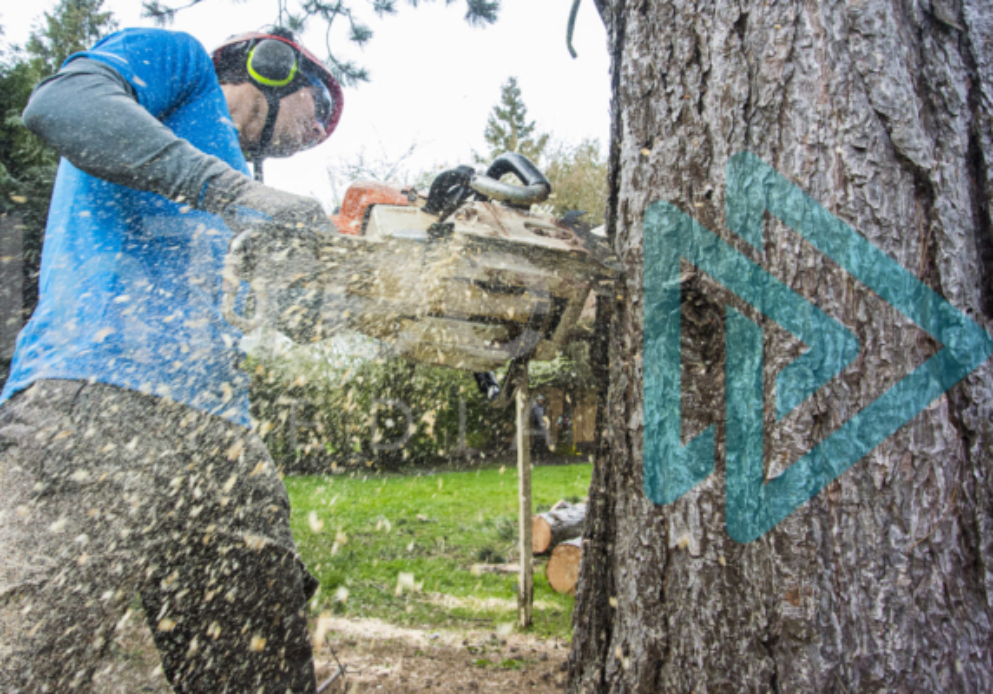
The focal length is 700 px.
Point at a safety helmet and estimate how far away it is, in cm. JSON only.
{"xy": [280, 77], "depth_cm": 119.4}
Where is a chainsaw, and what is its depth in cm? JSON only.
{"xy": [434, 271], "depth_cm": 94.0}
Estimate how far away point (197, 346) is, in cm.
94.3
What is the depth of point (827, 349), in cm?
69.8
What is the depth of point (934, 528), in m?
0.667
